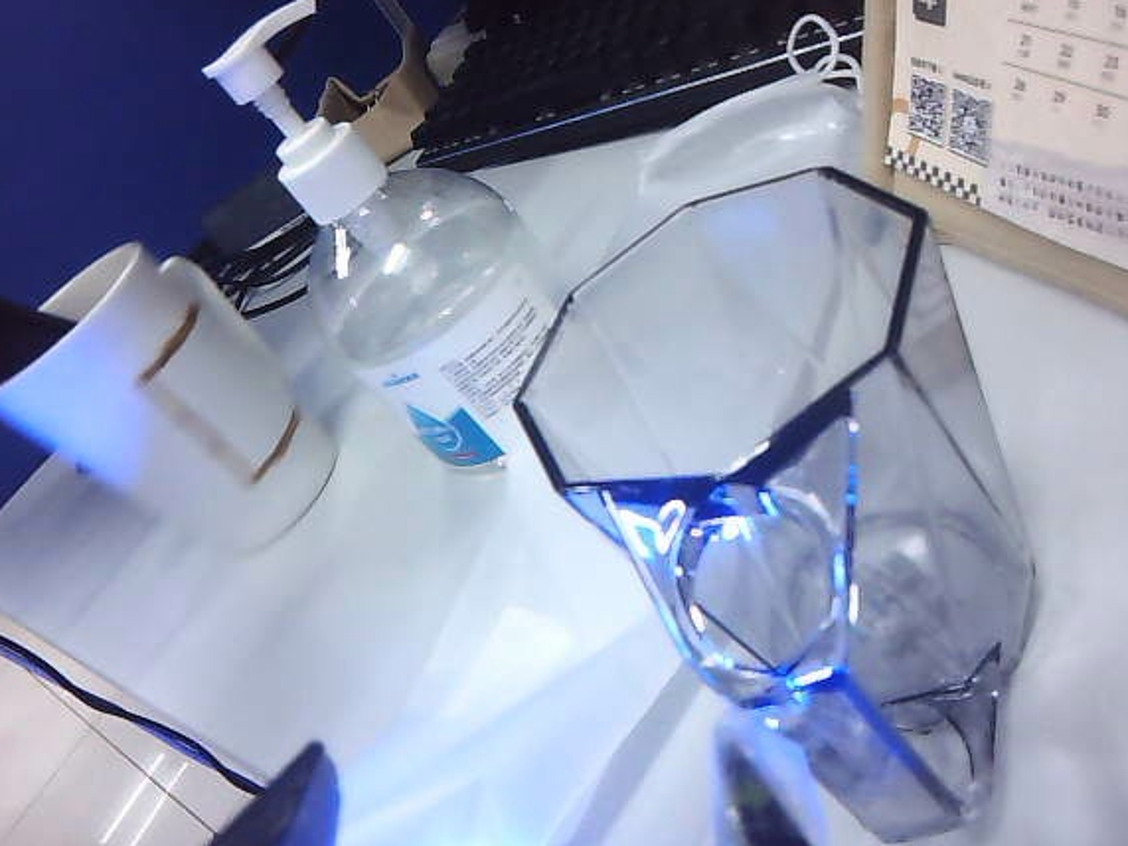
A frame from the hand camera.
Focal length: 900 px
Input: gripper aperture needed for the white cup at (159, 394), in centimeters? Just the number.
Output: 8.7
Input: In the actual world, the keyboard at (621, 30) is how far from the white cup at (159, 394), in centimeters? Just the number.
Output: 30.1
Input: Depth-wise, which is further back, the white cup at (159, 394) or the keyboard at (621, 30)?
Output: keyboard
